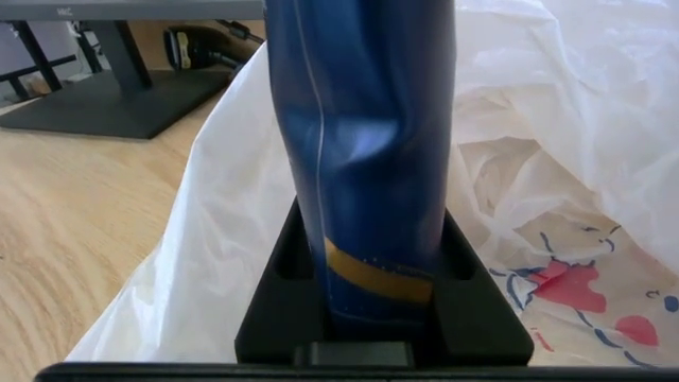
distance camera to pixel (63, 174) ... 13 in
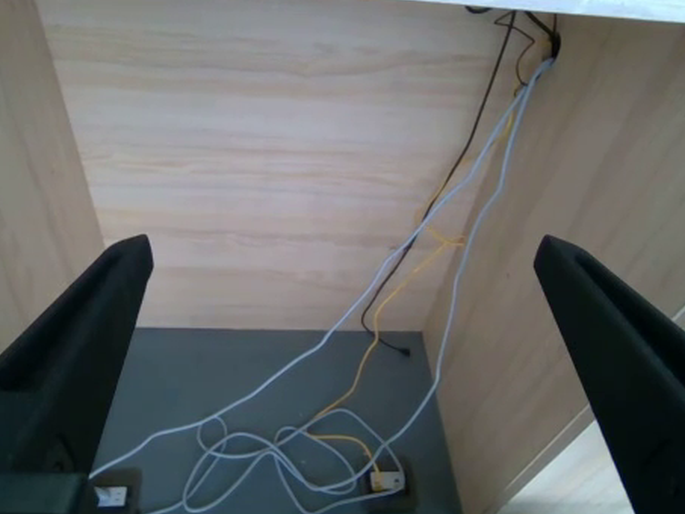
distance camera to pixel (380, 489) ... 40 in
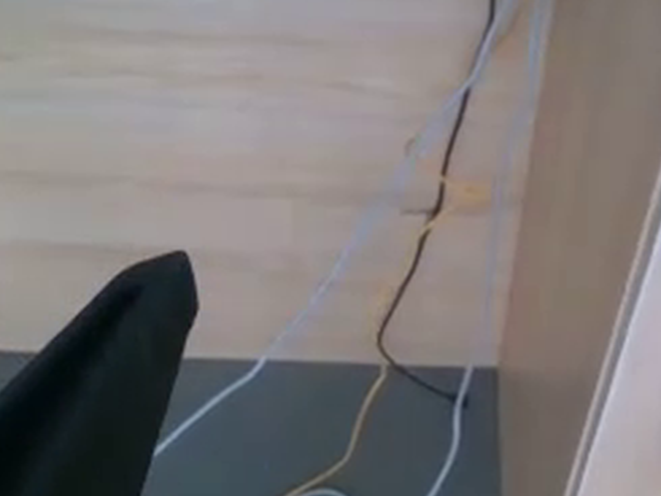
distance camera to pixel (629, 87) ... 21 in
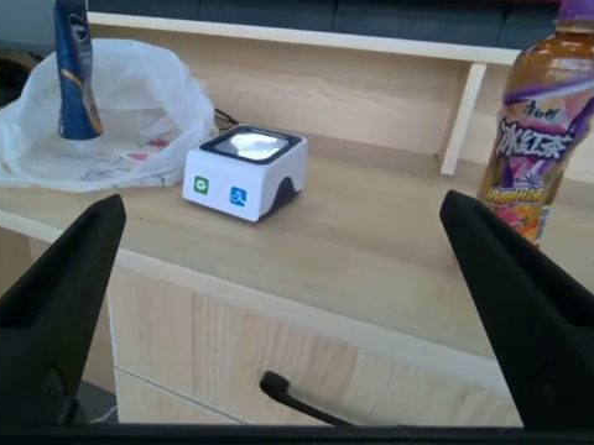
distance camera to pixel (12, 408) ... 2 in
